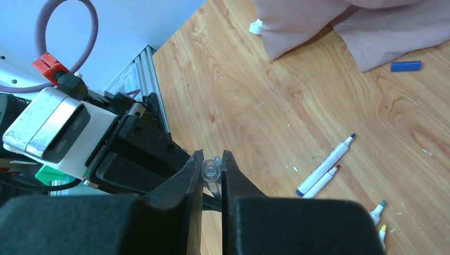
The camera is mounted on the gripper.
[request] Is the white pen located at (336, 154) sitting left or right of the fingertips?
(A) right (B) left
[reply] A
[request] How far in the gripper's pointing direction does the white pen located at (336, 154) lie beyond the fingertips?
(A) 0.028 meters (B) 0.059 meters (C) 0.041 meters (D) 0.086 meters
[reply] D
